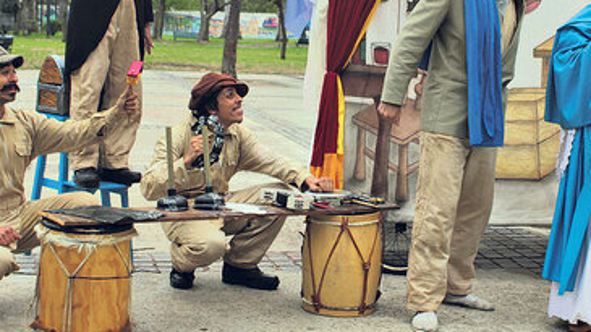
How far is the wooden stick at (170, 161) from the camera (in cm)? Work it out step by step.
Endpoints: (169, 126), (171, 195)
Real span ≈ 32.2 cm
Apparent span = √((171 - 169)² + (195 - 126)²) = 69 px
Focal length ≈ 880 px
Depth = focal length × real span / apparent span = 880 × 32.2 / 69 = 410.7 cm
